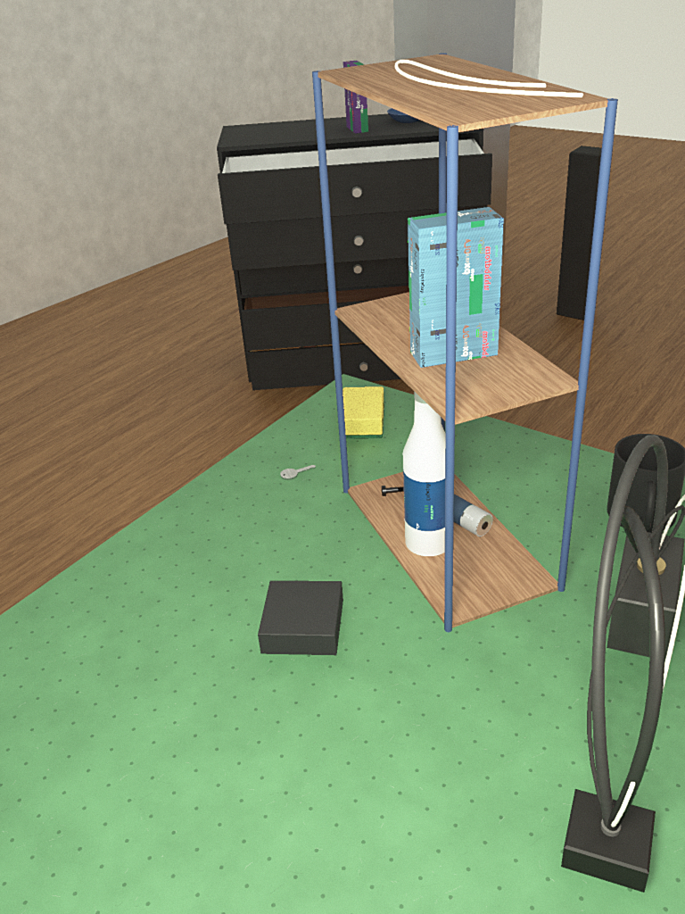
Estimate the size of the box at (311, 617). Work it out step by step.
Real size ≈ 9.1 cm
Edge pixels: (262, 617), (341, 618)
Size in the image = √((341 − 262)² + (618 − 617)²) = 79 px
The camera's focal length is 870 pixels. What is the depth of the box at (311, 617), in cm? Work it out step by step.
Depth = focal length × real size / size in the image = 870 × 9.1 / 79 = 100.2 cm
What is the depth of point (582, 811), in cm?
75.8
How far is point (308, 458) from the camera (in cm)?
130.8
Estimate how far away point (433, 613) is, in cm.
101.7
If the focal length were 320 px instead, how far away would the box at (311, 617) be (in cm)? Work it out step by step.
Depth = focal length × real size / size in the image = 320 × 9.1 / 79 = 36.9 cm
